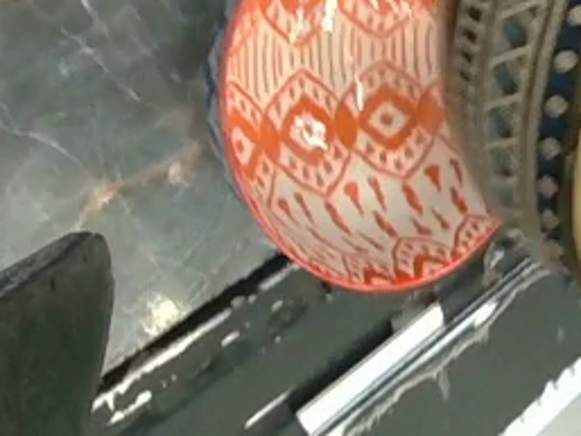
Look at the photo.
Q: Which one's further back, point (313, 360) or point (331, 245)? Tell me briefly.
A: That would be point (313, 360).
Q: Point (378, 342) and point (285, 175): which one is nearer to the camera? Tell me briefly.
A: The nearer one is point (285, 175).
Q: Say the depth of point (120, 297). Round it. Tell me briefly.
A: Point (120, 297) sits about 0.31 metres away.
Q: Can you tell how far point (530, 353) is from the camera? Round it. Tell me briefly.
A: Around 0.40 metres.
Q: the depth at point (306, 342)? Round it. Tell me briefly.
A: Roughly 0.35 metres from the viewpoint.
